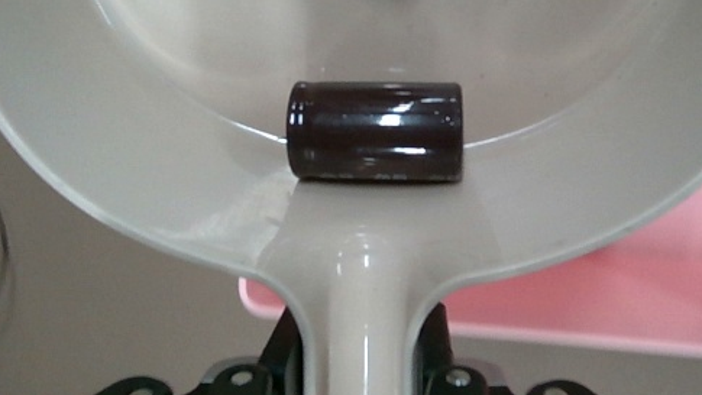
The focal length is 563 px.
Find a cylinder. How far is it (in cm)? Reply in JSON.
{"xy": [375, 130], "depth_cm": 15.8}
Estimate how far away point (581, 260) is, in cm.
38.7
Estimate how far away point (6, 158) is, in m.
0.396
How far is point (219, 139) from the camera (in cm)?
17.1
